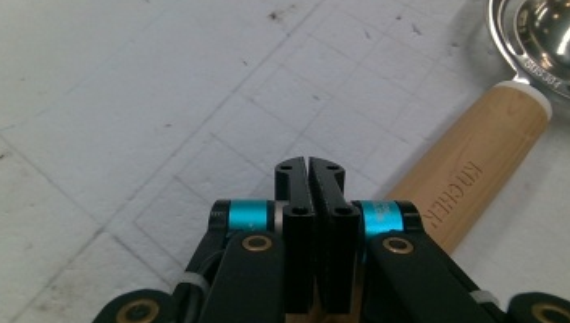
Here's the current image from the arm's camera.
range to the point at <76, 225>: 0.108 meters
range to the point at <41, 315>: 0.096 meters
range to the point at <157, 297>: 0.056 meters
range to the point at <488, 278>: 0.106 meters
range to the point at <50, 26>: 0.143 meters
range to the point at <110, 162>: 0.118 meters
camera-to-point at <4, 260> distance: 0.102 meters
